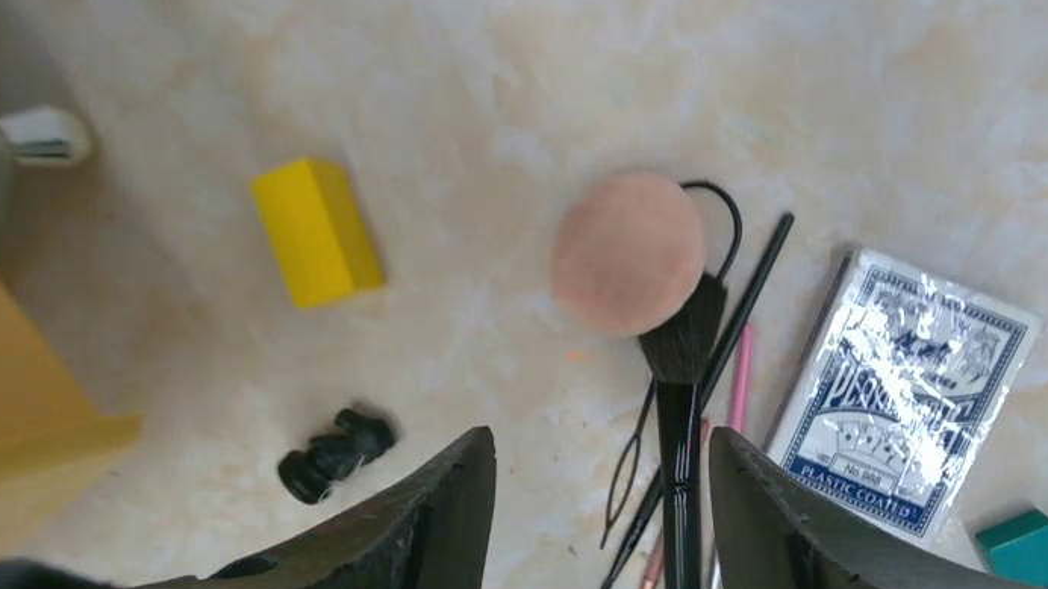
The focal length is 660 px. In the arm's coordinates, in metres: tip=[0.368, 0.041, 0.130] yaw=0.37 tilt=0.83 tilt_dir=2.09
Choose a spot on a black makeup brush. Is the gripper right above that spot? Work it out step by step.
Black makeup brush: pixel (679, 342)
Where the gripper would land: (650, 387)
Offset right in the picture ≈ 0.011 m
Offset up in the picture ≈ 0.018 m
Picture right, in the arm's axes = (cos(yaw), sin(yaw)) = (cos(0.37), sin(0.37)) = (0.932, 0.362)
Picture up, in the arm's axes = (-sin(yaw), cos(yaw)) = (-0.362, 0.932)
Move = offset right × picture right + offset up × picture up = 0.011 × (0.932, 0.362) + 0.018 × (-0.362, 0.932) = (0.004, 0.021) m
Goal = tip + move = (0.368, 0.041) + (0.004, 0.021) = (0.372, 0.062) m
Distance to move = √(0.004² + 0.021²) = 0.021 m
Lined up (within 0.02 m)? 0.021 ≥ 0.02, so no
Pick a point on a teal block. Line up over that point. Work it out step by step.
Teal block: pixel (1023, 544)
Where the gripper would land: (650, 387)
Offset right in the picture ≈ 0.134 m
Offset up in the picture ≈ -0.053 m
Picture right, in the arm's axes = (cos(yaw), sin(yaw)) = (cos(0.37), sin(0.37)) = (0.932, 0.362)
Picture up, in the arm's axes = (-sin(yaw), cos(yaw)) = (-0.362, 0.932)
Move = offset right × picture right + offset up × picture up = 0.134 × (0.932, 0.362) + (-0.053) × (-0.362, 0.932) = (0.144, -0.001) m
Goal = tip + move = (0.368, 0.041) + (0.144, -0.001) = (0.512, 0.040) m
Distance to move = √(0.144² + (-0.001)²) = 0.144 m
Lined up before the move (within 0.02 m)? 0.144 ≥ 0.02, so no
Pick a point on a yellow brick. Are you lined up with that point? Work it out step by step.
Yellow brick: pixel (305, 199)
Where the gripper would land: (650, 387)
Offset right in the picture ≈ -0.121 m
Offset up in the picture ≈ 0.069 m
Picture right, in the arm's axes = (cos(yaw), sin(yaw)) = (cos(0.37), sin(0.37)) = (0.932, 0.362)
Picture up, in the arm's axes = (-sin(yaw), cos(yaw)) = (-0.362, 0.932)
Move = offset right × picture right + offset up × picture up = -0.121 × (0.932, 0.362) + 0.069 × (-0.362, 0.932) = (-0.138, 0.021) m
Goal = tip + move = (0.368, 0.041) + (-0.138, 0.021) = (0.230, 0.062) m
Distance to move = √((-0.138)² + 0.021²) = 0.140 m
Lined up (within 0.02 m)? 0.140 ≥ 0.02, so no
